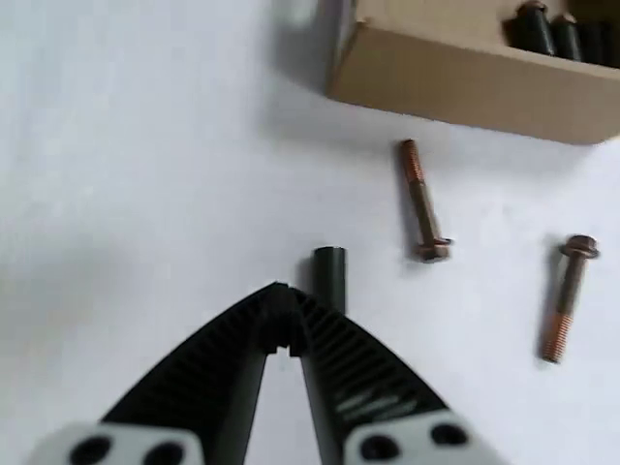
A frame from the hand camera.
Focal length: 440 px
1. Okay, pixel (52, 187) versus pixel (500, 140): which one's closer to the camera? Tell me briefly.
Pixel (52, 187).
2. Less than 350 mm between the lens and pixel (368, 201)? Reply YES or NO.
YES
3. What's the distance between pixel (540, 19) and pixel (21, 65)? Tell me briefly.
Best guess: 310 mm.
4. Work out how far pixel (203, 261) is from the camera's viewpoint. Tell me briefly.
Depth: 222 mm.
